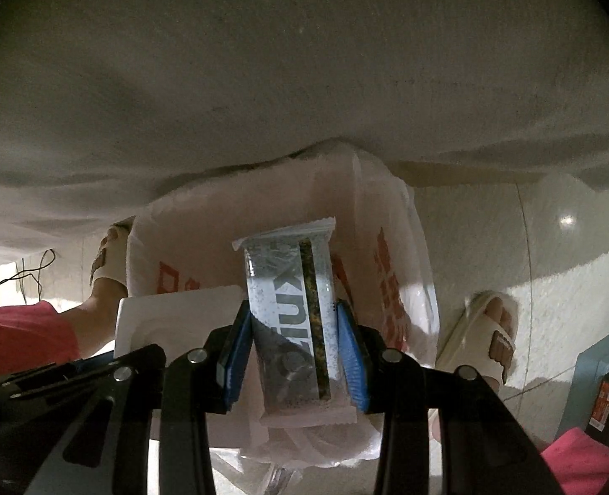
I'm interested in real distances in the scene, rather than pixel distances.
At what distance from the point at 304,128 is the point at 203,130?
0.05 m

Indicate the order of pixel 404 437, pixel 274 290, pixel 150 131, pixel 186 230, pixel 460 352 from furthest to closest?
pixel 460 352, pixel 186 230, pixel 274 290, pixel 150 131, pixel 404 437

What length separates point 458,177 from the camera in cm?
34.3

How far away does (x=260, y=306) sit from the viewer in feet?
0.36

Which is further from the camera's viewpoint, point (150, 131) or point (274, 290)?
point (274, 290)

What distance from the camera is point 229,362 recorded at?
74 millimetres

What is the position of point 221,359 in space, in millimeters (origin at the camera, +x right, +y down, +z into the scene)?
(-26, 36, 74)

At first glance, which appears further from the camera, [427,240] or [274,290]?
[427,240]

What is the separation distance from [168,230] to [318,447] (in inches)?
8.30

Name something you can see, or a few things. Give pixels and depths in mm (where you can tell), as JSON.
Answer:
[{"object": "teal box", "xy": [599, 372]}, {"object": "snack wrapper", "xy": [292, 312], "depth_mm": 108}, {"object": "white tray", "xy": [175, 316], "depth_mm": 133}]

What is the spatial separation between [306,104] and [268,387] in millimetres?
118

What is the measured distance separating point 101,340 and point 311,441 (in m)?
0.36

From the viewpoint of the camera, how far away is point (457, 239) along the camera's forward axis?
1.124 feet

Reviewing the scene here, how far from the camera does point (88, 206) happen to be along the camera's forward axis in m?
0.15

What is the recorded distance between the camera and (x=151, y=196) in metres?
0.18

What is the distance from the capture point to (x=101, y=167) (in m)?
0.10

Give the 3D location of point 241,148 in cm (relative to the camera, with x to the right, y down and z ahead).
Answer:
(-3.3, -5.2, 12.6)

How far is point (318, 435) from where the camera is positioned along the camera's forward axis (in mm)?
146
